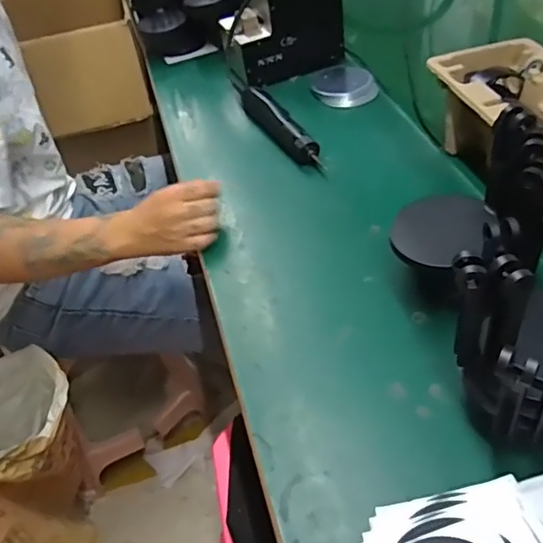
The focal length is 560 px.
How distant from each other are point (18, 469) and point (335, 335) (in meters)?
0.495

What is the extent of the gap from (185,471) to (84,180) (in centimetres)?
65.3

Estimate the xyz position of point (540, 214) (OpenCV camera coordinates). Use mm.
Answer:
(240, -50, 498)

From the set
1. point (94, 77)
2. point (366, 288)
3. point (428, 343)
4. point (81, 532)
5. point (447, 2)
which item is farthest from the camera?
point (447, 2)

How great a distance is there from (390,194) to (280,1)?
39.1 centimetres

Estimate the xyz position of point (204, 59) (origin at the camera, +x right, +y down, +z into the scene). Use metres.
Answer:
(-0.127, -0.399, 1.062)

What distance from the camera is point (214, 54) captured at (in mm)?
1067

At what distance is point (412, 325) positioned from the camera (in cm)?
55.6

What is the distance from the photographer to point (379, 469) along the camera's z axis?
1.500ft

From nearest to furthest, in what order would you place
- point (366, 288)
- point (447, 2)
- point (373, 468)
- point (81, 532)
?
point (373, 468) < point (366, 288) < point (81, 532) < point (447, 2)

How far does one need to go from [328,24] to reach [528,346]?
2.261ft

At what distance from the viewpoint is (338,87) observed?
0.911 m

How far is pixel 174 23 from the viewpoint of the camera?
1059 mm

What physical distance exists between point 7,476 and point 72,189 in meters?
0.464

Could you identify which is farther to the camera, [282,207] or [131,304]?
[131,304]

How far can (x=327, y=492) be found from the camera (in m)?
0.446

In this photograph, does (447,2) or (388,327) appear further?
(447,2)

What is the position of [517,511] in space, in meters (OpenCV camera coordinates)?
(0.172, 0.168, 0.386)

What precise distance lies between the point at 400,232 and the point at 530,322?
0.159 m

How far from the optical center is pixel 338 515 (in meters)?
0.430

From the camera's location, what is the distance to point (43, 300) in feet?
2.743

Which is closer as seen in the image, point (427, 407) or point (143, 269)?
point (427, 407)

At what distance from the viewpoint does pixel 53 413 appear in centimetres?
80.2
